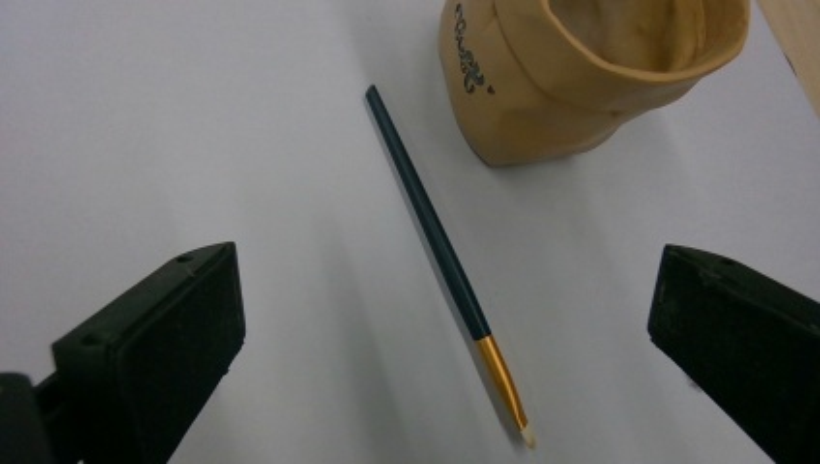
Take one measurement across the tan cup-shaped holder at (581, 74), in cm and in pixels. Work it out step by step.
True size: about 8.4 cm
Edges: (445, 83), (697, 83)
Size in pixels = 697 - 445 = 252 px
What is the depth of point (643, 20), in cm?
14.6
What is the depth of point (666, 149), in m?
0.19
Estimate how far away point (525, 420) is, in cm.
15.3
